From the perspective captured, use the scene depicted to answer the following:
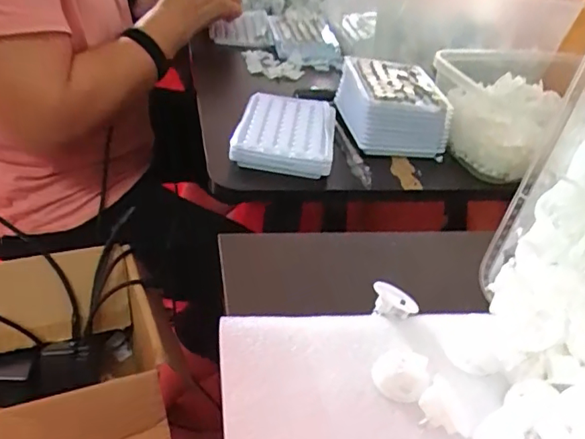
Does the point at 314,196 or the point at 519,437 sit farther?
the point at 314,196

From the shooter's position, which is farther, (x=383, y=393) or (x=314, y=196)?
(x=314, y=196)

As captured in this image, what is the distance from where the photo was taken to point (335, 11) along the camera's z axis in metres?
0.86

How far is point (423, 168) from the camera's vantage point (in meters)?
0.57

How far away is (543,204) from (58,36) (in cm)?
47.2

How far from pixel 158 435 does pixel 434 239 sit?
29.8 centimetres

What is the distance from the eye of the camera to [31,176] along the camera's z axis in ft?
2.23

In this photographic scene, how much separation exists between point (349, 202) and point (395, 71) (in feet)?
0.59

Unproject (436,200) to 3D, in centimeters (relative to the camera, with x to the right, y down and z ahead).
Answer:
(14.5, -1.9, 53.9)

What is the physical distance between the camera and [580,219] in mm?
355

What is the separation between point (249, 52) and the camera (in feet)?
2.38

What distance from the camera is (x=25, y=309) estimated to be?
0.60m

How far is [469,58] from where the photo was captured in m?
0.62

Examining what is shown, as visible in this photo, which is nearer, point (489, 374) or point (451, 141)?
point (489, 374)

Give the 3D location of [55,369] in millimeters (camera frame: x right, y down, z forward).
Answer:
(-260, 164, 587)

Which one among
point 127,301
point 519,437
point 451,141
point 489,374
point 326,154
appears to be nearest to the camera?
point 519,437

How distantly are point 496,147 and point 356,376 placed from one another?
1.062 ft

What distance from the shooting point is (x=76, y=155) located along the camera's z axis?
2.220 ft

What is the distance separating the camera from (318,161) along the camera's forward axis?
0.51m

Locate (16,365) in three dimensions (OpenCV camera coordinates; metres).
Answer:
(-0.305, 0.161, 0.591)

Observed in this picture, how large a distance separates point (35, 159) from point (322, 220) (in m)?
0.38

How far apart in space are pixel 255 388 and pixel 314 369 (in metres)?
0.04

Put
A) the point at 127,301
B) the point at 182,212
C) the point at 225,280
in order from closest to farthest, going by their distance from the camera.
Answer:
the point at 225,280 < the point at 127,301 < the point at 182,212
